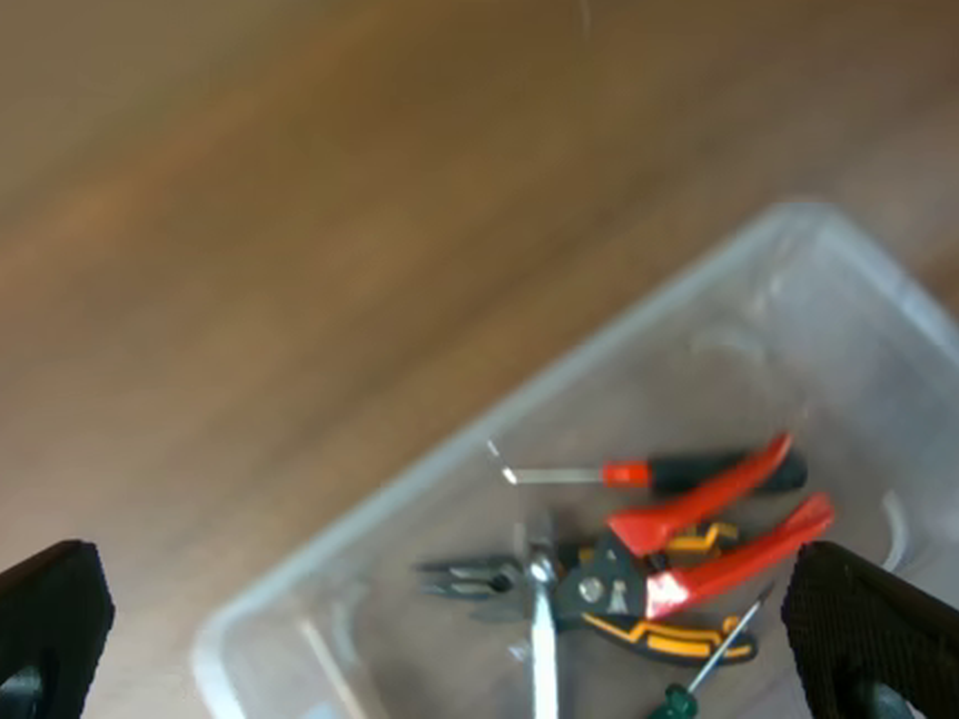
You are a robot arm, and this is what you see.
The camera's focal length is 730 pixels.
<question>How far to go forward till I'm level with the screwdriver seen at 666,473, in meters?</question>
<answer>Approximately 0.224 meters</answer>
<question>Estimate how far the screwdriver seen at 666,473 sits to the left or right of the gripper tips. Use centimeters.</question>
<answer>Right by 10.7 centimeters</answer>
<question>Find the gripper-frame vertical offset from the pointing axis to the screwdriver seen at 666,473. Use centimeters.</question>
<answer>Down by 15.9 centimeters</answer>
